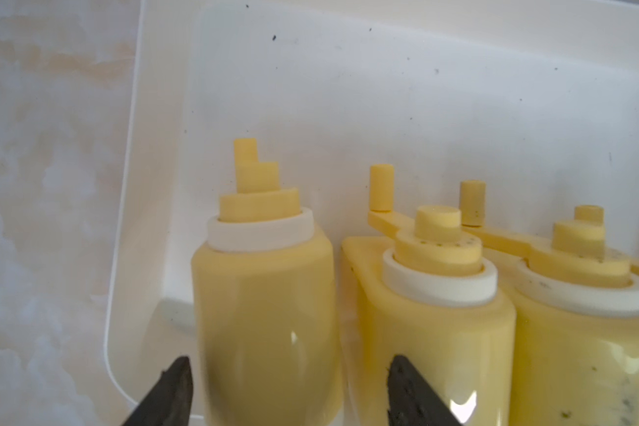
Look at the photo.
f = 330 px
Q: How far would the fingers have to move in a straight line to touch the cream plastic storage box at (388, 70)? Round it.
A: About 14 centimetres.
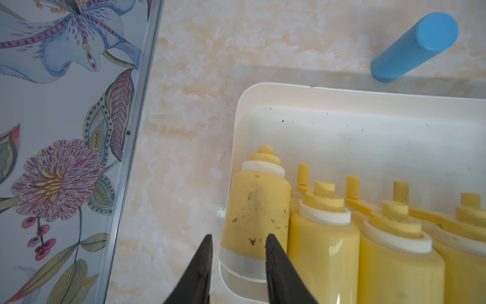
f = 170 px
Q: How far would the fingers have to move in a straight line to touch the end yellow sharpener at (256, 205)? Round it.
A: About 3 centimetres.
